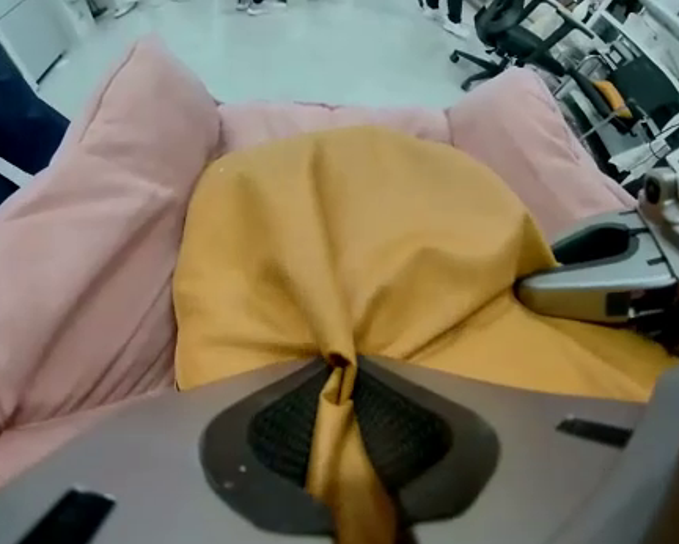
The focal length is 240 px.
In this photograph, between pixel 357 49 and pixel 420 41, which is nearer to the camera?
pixel 357 49

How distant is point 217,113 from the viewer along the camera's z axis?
0.895ft

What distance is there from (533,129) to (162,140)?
0.419 metres

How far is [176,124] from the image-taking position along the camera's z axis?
0.184 metres

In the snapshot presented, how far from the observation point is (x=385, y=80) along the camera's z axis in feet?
3.369

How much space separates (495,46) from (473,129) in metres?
1.350

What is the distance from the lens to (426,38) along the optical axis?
4.180ft

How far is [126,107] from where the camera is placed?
13.4 cm

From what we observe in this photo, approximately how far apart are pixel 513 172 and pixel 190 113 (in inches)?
15.71

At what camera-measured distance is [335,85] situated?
95.8 cm

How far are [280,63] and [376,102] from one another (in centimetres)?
56.5

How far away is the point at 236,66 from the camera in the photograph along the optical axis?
90.0 cm

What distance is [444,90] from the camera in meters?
1.095

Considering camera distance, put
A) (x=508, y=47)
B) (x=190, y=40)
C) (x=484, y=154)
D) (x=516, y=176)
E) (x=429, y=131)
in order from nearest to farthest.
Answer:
(x=516, y=176) < (x=484, y=154) < (x=429, y=131) < (x=508, y=47) < (x=190, y=40)

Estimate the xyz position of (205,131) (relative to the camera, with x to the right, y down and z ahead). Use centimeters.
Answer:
(-16.3, -16.7, 23.3)

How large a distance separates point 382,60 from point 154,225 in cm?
157.8

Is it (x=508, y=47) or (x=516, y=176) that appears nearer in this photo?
(x=516, y=176)

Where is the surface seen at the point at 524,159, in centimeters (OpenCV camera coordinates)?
(23.1, -13.2, 23.2)

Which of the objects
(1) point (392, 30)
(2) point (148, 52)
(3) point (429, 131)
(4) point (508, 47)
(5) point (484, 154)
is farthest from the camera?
(1) point (392, 30)

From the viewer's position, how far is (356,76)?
1002mm

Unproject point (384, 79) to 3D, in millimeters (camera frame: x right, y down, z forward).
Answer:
(252, -1029, 1029)

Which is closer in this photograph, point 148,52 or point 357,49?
point 148,52

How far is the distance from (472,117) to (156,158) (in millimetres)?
412
